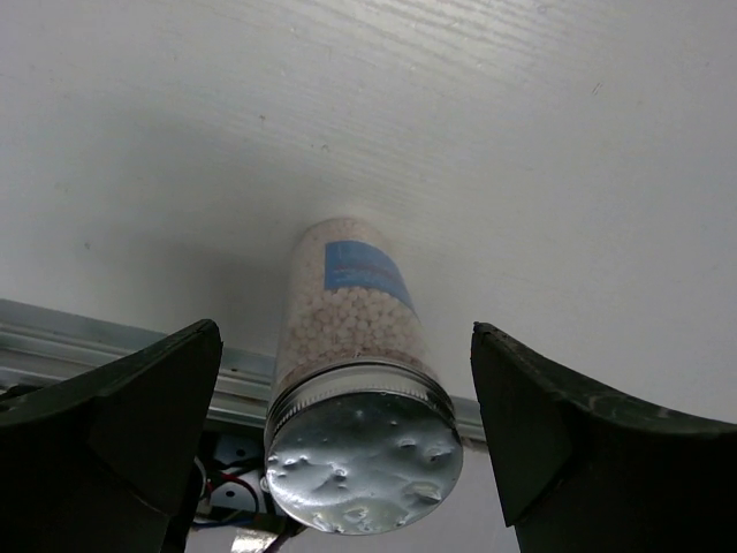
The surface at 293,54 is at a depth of 213 millimeters.
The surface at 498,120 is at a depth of 233 millimeters.
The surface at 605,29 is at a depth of 218 millimeters.
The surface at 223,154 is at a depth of 230 millimeters.
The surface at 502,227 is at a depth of 257 millimeters.
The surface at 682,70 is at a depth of 229 millimeters.
